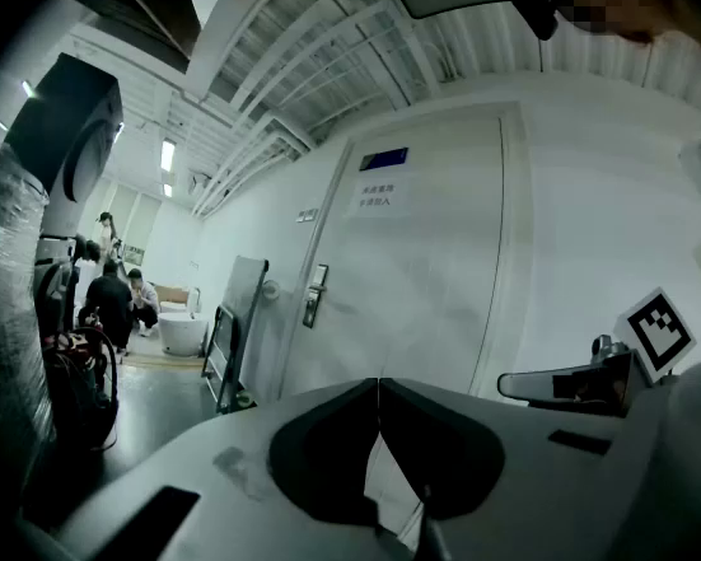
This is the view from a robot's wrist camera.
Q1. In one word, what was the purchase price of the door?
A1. Unknown

Q2. Do you think the spot at <285, 122> or the spot at <449, 252> is closer to the camera?
A2. the spot at <449, 252>

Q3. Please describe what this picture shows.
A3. The picture shows a wide-angle view from a gripper with dark jaws, facing a closed pale door in a white-walled room, with several people in the background on the left.

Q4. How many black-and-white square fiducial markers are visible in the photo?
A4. There is one such marker visible.

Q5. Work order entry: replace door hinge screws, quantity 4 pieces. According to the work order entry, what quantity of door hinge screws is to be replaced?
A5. The work order specifies 4 pieces.

Q6. Find the distance between the blue sign seen at <383, 158> and the camera. Measure in inches.
A6. roughly 37.2 inches

